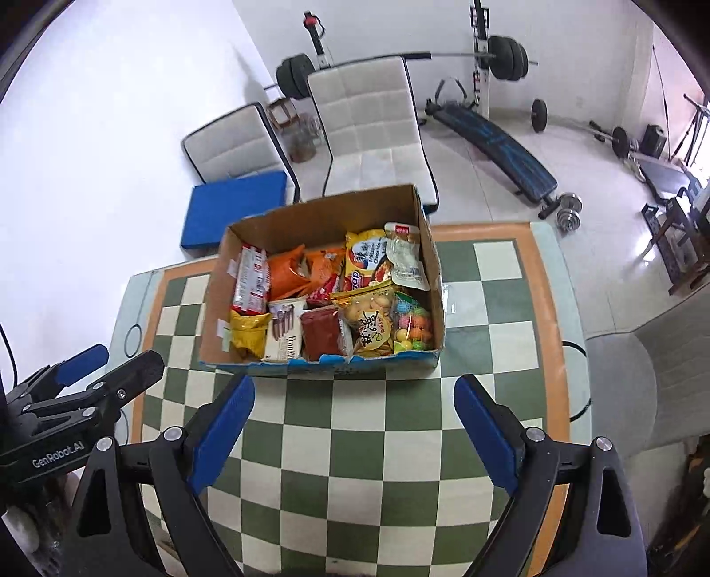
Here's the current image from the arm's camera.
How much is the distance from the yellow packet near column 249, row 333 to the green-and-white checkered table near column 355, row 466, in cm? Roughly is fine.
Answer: 27 cm
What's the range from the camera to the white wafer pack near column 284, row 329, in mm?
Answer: 437 mm
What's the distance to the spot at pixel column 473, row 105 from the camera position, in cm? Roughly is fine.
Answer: 156 cm
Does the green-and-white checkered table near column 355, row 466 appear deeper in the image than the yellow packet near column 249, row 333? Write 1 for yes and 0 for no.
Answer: 0
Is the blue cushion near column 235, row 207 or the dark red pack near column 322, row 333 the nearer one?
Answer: the dark red pack
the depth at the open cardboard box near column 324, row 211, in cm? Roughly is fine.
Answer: 45 cm
